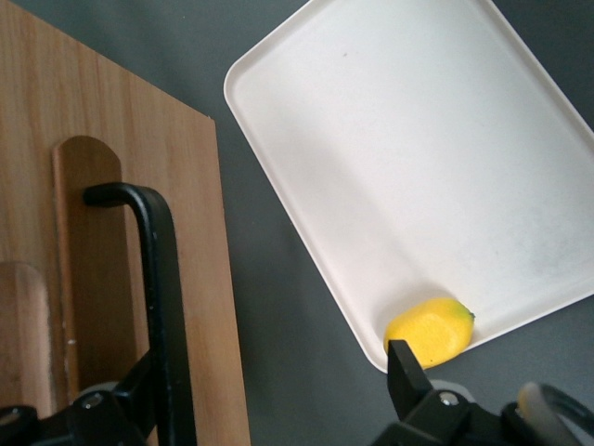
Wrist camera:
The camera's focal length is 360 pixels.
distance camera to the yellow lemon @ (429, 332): 307 mm.
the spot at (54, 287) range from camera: 133 mm.
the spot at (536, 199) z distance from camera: 318 mm.
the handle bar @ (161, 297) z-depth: 121 mm.
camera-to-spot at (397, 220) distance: 358 mm.
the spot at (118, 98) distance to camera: 191 mm.
